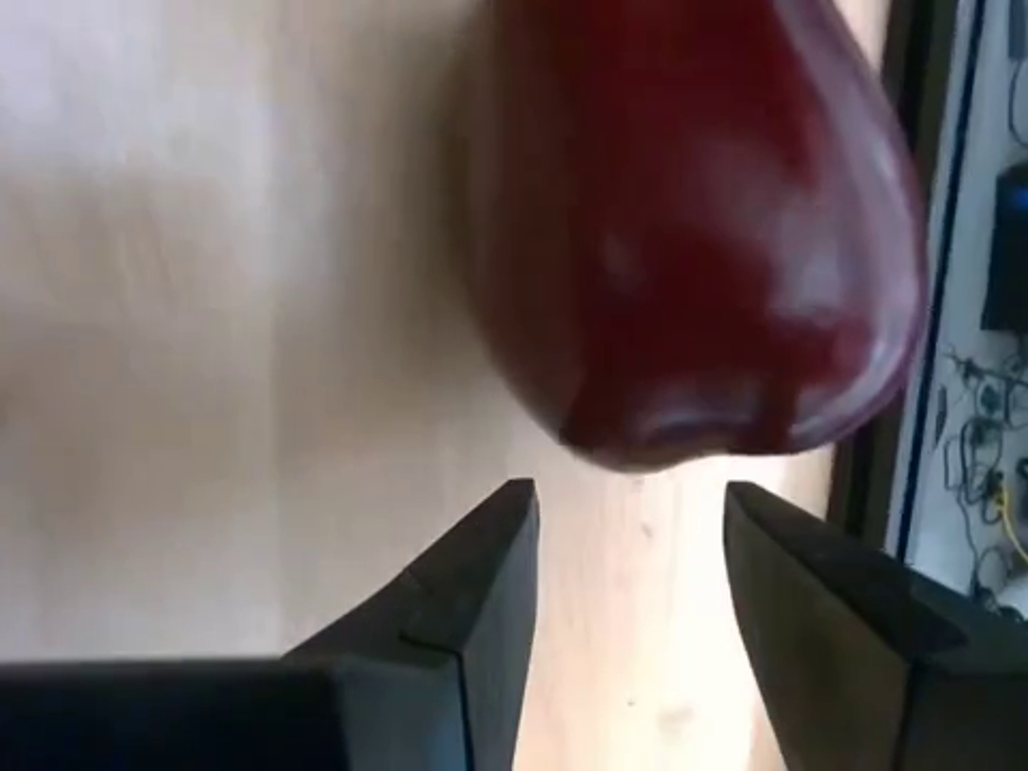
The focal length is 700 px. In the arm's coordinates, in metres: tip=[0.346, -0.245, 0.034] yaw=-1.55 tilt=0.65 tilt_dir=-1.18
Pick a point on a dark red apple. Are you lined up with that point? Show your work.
Dark red apple: at (699, 260)
Going straight down, the gripper lands at: (501, 454)
Offset right in the image ≈ 0.001 m
Offset up in the image ≈ 0.037 m
Image right, in the arm's axes = (cos(yaw), sin(yaw)) = (cos(-1.55), sin(-1.55)) = (0.021, -1.000)
Image up, in the arm's axes = (-sin(yaw), cos(yaw)) = (1.000, 0.021)
Move = offset right · image right + offset up · image up = 0.001 · (0.021, -1.000) + 0.037 · (1.000, 0.021) = (0.037, 0.000) m
Goal = tip + move = (0.346, -0.245) + (0.037, 0.000) = (0.383, -0.245) m
Distance to move = √(0.037² + 0.000²) = 0.037 m
Lined up (within 0.02 m)? 0.037 ≥ 0.02, so no
